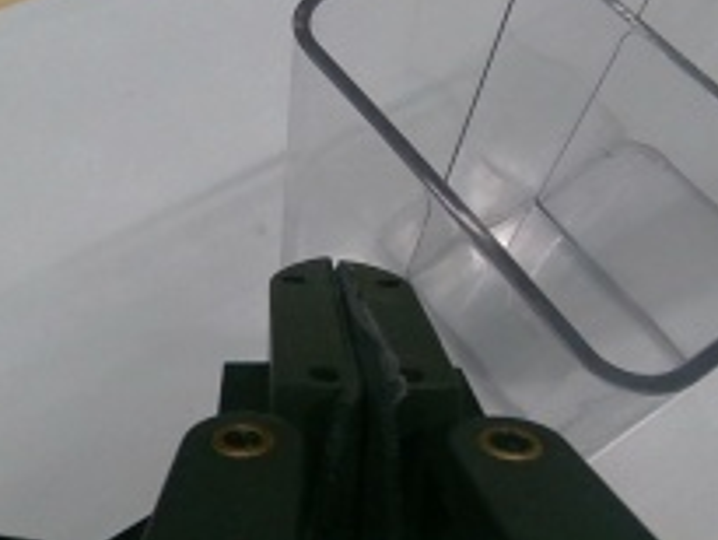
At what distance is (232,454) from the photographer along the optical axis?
2.78 inches

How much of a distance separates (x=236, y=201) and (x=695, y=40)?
0.494ft

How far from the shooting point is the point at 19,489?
0.518 feet

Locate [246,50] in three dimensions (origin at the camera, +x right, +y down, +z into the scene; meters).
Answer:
(-0.034, -0.065, 0.229)

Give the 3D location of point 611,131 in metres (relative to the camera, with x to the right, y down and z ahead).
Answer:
(0.070, -0.038, 0.224)

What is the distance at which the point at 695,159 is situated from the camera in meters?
0.223

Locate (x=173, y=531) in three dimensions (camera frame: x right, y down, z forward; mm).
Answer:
(-15, 21, 60)

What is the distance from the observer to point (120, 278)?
0.187 meters

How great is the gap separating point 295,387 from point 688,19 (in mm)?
219

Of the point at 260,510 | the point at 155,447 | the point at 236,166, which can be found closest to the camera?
the point at 260,510

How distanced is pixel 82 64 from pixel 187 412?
11.3 cm

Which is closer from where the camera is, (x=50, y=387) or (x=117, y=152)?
(x=50, y=387)

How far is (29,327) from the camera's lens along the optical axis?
17.7cm

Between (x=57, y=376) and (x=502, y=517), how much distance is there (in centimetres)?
13.5

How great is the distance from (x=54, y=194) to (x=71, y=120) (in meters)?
0.025

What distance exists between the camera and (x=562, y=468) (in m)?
0.072

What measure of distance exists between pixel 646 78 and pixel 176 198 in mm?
141

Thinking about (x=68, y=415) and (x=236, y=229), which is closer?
(x=68, y=415)

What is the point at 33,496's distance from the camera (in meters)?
0.157

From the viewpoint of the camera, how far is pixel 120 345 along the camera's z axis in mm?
178

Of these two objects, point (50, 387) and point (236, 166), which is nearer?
point (50, 387)

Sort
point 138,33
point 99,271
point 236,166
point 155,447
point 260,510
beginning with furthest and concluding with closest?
point 138,33, point 236,166, point 99,271, point 155,447, point 260,510

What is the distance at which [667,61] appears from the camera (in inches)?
9.46
